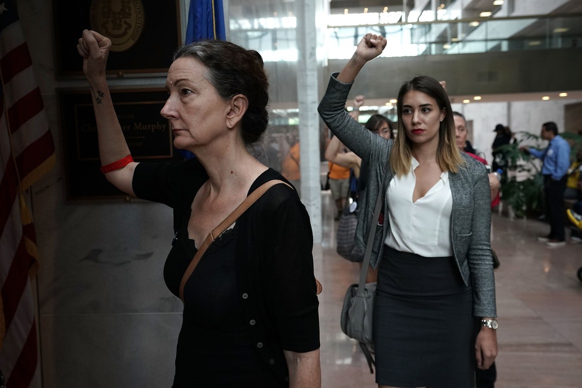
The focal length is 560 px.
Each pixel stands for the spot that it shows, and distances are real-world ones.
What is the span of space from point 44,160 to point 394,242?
6.11 feet

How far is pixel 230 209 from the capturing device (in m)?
1.74

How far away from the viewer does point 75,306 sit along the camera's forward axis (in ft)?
10.7

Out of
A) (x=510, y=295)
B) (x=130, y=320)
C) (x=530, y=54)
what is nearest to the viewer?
(x=130, y=320)

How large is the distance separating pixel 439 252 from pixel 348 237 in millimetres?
2045

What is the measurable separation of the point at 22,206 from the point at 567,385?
13.4 feet

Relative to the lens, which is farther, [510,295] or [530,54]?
[530,54]

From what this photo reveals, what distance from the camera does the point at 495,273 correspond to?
27.4 ft

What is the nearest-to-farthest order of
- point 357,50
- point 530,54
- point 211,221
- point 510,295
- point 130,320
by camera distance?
point 211,221 < point 357,50 < point 130,320 < point 510,295 < point 530,54

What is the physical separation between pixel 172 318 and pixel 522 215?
12268 millimetres

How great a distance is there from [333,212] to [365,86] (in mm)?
5633

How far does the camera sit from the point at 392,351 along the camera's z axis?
2875 millimetres

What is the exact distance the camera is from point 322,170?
93.0ft

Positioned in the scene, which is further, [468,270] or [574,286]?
[574,286]

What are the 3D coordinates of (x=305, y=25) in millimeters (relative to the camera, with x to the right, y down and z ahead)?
(286, -3259, 10805)

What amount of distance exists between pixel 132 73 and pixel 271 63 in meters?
2.09

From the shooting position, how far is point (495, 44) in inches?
728

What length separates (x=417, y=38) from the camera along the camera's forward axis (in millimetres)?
19172

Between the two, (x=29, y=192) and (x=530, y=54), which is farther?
(x=530, y=54)

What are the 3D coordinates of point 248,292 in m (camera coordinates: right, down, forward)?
(-0.12, 0.29, 1.62)

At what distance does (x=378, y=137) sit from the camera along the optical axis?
3.12 meters

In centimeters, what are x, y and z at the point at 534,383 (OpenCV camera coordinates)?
(191, 149, 439)

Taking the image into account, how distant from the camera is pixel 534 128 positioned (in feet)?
81.9
